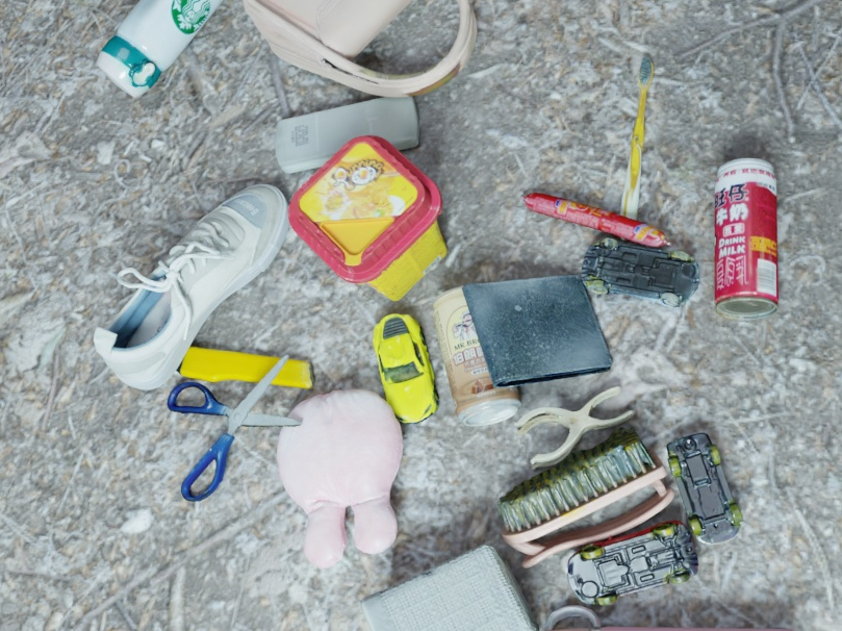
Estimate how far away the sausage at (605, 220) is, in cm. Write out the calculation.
Endpoints: (524, 197), (668, 241)
Physical size: about 13.9 cm
Apparent size = sqrt((668 - 524)^2 + (241 - 197)^2) = 151 px
Focal length: about 960 px
Depth = focal length * physical size / apparent size = 960 * 13.9 / 151 = 88.4 cm
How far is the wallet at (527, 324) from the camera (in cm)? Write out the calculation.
Endpoints: (477, 339), (598, 320)
Physical size: about 10.7 cm
Apparent size = sqrt((598 - 477)^2 + (339 - 320)^2) = 122 px
Depth = focal length * physical size / apparent size = 960 * 10.7 / 122 = 84.2 cm
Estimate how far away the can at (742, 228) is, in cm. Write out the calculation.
Endpoints: (746, 158), (745, 319)
Physical size: about 14.0 cm
Apparent size = sqrt((746 - 745)^2 + (319 - 158)^2) = 161 px
Depth = focal length * physical size / apparent size = 960 * 14.0 / 161 = 83.5 cm
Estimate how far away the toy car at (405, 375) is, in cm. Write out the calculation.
Endpoints: (392, 313), (419, 422)
Physical size: about 10.3 cm
Apparent size = sqrt((419 - 392)^2 + (422 - 313)^2) = 112 px
Depth = focal length * physical size / apparent size = 960 * 10.3 / 112 = 88.3 cm
